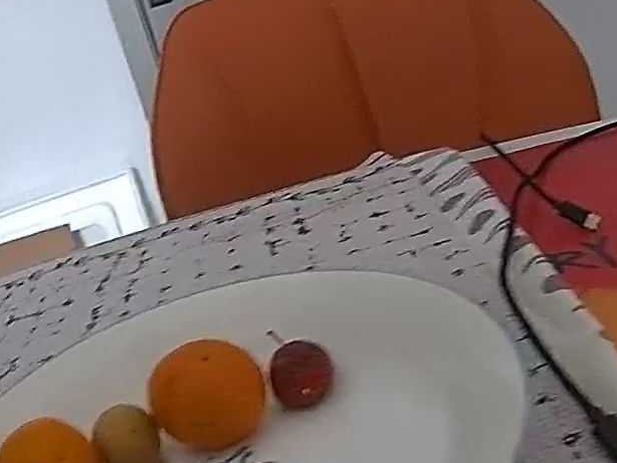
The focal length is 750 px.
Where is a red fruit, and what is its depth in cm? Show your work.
Pixel: (298, 368)
Edge pixels: (301, 340), (301, 409)
Size in the image = 409 − 340 = 69 px
Actual size ≈ 2.5 cm
Distance from the camera = focal length × actual size / size in the image = 750 × 2.5 / 69 = 27.2 cm
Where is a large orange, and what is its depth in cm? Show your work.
Pixel: (203, 396)
Edge pixels: (148, 395), (265, 395)
Size in the image = 265 − 148 = 117 px
Actual size ≈ 4.2 cm
Distance from the camera = focal length × actual size / size in the image = 750 × 4.2 / 117 = 26.9 cm
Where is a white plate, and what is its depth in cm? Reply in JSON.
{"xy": [421, 418], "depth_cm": 24.0}
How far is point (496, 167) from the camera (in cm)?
46.1
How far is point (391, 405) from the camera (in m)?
0.25
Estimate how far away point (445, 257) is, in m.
0.37
